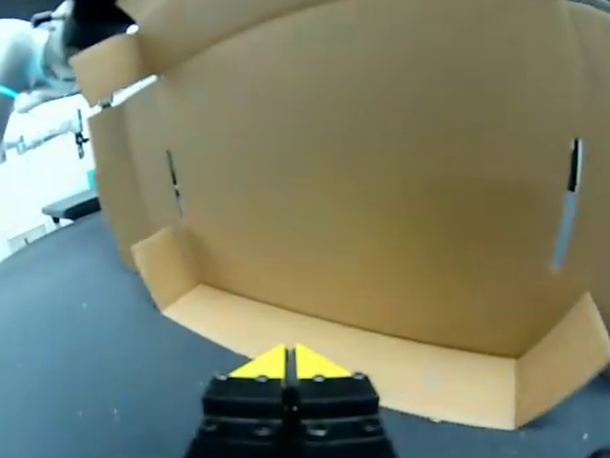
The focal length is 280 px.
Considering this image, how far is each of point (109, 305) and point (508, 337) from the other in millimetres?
239

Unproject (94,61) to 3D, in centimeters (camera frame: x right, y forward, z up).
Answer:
(-10.9, 9.7, 9.1)

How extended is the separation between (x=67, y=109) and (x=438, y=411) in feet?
7.751

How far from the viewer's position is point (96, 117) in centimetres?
15.6

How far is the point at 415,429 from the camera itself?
0.072 m

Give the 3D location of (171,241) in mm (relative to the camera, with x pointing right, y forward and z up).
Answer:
(-88, 170, -7)

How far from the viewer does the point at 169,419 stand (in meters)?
0.082

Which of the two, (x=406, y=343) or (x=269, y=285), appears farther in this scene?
(x=269, y=285)

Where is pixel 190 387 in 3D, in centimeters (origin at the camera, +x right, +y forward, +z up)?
(-4.8, 9.9, -6.7)

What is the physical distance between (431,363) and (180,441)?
0.104 m

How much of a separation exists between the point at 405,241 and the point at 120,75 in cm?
16.6

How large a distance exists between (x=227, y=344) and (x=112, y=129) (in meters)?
0.174

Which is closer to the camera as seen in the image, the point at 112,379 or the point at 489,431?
the point at 489,431

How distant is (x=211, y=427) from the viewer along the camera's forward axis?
0.060 metres

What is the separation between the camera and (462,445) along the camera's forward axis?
6.1 centimetres

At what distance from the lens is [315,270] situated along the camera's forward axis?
127 millimetres

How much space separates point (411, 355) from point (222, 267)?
116 mm

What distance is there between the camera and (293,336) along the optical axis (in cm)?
12.8

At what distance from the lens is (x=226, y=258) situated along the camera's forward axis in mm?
158

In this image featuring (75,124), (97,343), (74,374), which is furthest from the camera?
(75,124)

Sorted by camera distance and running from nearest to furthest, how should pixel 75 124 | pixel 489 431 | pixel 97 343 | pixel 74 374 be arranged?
pixel 489 431 → pixel 74 374 → pixel 97 343 → pixel 75 124

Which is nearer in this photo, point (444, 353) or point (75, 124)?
point (444, 353)

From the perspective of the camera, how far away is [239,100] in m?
0.111
